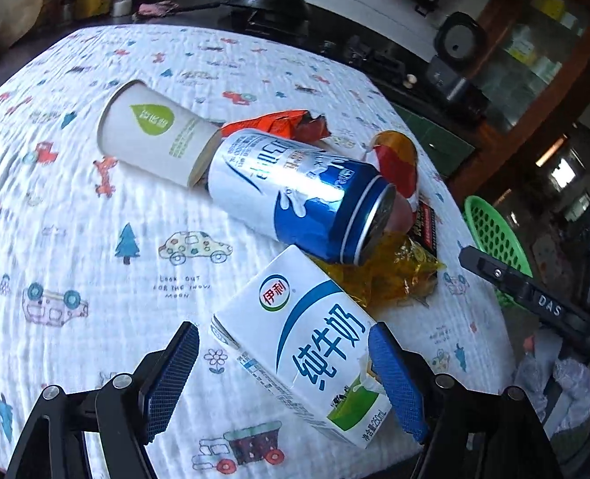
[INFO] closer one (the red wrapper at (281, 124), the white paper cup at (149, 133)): The white paper cup.
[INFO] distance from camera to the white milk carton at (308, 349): 13 cm.
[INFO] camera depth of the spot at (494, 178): 99 cm.
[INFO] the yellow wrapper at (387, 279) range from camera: 20 cm.
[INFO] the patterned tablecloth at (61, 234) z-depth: 14 cm.
